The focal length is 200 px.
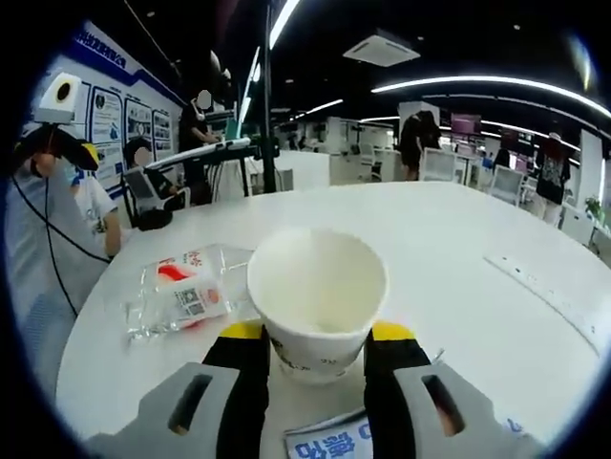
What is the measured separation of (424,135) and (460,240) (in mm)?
2960

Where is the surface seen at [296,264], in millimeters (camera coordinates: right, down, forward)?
(-10, 17, 108)

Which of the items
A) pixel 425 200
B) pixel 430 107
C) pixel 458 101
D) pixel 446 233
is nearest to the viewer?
pixel 446 233

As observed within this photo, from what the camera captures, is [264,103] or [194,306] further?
[264,103]

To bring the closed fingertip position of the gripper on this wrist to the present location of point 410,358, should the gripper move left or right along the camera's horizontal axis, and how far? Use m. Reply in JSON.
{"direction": "right", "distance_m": 0.029}

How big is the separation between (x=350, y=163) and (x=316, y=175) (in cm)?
329.3

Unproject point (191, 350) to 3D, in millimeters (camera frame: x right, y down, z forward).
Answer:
(-96, 91, 117)

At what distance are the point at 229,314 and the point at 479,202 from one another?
716 millimetres

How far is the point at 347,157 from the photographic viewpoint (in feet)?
16.351

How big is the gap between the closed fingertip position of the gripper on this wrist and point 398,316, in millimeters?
67

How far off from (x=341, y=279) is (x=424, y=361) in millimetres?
61

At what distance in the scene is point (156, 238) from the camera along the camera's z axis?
295 mm

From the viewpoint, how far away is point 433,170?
2237 millimetres

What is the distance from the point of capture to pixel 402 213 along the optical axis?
377mm

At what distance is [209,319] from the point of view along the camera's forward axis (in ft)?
0.488

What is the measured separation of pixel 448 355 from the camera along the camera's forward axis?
108mm

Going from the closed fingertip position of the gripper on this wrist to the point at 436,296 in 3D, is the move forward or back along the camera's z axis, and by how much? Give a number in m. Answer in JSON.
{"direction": "forward", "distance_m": 0.040}

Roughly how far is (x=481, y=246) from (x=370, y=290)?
29.6 cm

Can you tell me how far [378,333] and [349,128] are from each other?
5718 mm

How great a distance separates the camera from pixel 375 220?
34.6cm

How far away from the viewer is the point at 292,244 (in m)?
0.107

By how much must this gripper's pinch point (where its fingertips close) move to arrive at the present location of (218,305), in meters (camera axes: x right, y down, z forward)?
(-0.089, 0.003, 0.015)

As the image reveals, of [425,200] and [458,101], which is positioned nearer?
[425,200]

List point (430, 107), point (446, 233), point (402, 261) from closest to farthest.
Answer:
point (402, 261) → point (446, 233) → point (430, 107)

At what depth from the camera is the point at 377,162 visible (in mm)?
4181

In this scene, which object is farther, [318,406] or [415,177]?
[415,177]

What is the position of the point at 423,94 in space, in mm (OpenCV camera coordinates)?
(2981, -3809, 3956)
